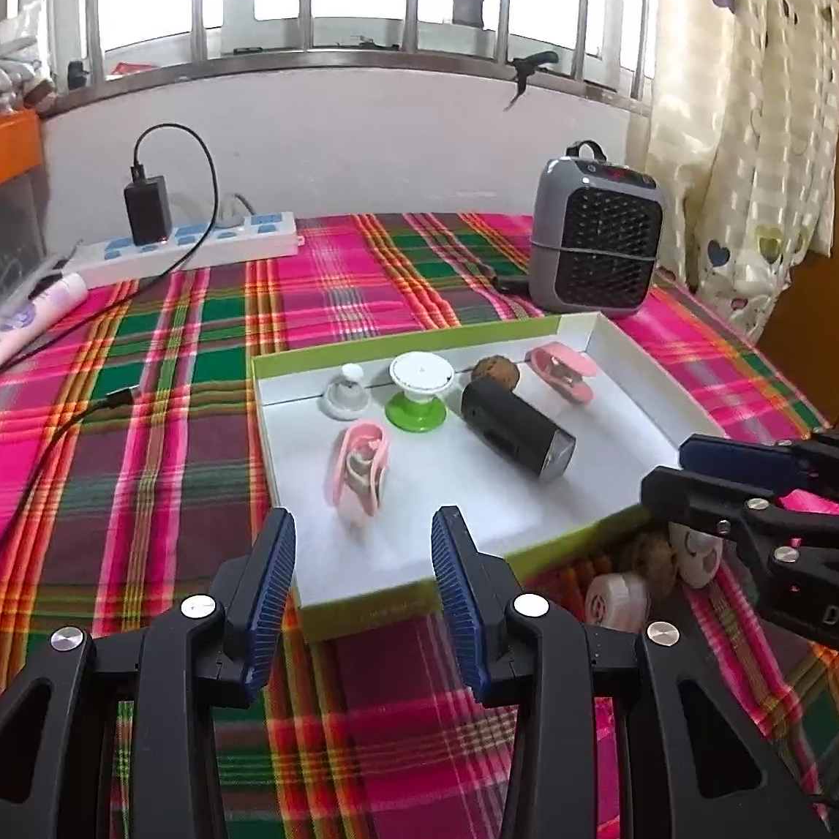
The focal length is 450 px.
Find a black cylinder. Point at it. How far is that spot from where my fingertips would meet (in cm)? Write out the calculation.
Where the fingertips would meet: at (361, 522), depth ≈ 13.1 cm
Black cylinder: at (516, 431), depth ≈ 21.4 cm
Forward = object depth − fingertip depth = 21.4 − 13.1 = 8.3 cm
Right of the fingertips ≈ 7.7 cm
Down from the fingertips ≈ -2.2 cm
Straight-line distance = √(forward² + right² + down²) = √(8.3² + 7.7² + (-2.2)²) = 11.5 cm
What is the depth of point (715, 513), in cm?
10.5
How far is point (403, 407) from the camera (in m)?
0.248
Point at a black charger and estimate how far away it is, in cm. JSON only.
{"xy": [148, 211], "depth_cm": 38.3}
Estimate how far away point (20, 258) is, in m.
0.422
